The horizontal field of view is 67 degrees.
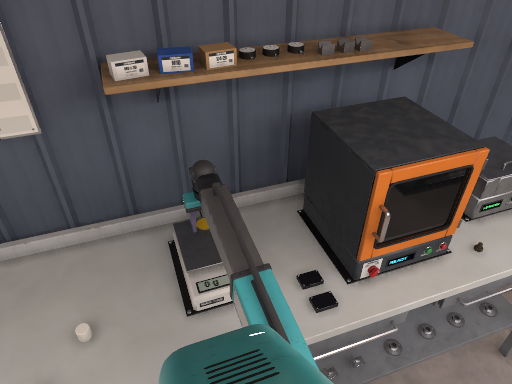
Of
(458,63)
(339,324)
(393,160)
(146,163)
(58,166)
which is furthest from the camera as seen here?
(458,63)

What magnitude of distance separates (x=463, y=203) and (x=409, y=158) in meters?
0.33

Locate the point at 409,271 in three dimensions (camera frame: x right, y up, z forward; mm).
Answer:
(551, -285, 1395)

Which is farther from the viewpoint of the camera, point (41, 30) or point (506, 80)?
point (506, 80)

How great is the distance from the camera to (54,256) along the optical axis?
1.45 m

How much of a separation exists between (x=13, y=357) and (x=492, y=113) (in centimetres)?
233.6

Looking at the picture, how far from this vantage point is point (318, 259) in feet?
4.73

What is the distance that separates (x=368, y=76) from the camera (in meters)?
1.64

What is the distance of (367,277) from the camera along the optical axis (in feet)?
4.48

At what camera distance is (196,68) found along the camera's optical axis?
3.919ft

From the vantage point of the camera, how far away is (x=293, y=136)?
1688 millimetres

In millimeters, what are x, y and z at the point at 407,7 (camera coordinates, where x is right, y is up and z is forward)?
(592, 721, 1519)

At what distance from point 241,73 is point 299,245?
0.68 m

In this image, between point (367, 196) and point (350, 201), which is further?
point (350, 201)

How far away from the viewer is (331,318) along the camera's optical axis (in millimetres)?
1238

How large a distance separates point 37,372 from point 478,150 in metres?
1.44

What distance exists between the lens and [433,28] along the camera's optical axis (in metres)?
1.57

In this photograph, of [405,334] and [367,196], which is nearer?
[367,196]

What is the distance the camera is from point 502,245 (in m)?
1.50

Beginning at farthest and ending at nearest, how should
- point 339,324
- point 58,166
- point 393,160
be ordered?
point 58,166, point 339,324, point 393,160

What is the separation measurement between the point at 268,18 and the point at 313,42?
185 mm

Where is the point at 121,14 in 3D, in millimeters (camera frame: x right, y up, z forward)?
(-414, 546, 1196)

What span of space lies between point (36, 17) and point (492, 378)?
2.52 m
